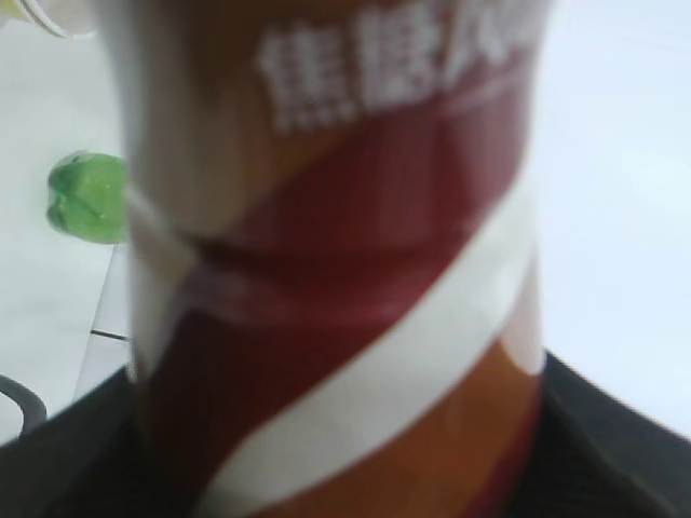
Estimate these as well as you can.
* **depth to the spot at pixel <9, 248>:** 31 centimetres
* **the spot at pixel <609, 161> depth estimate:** 47 centimetres
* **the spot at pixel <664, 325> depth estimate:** 50 centimetres
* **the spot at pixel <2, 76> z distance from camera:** 29 centimetres
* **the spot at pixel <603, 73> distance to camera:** 46 centimetres
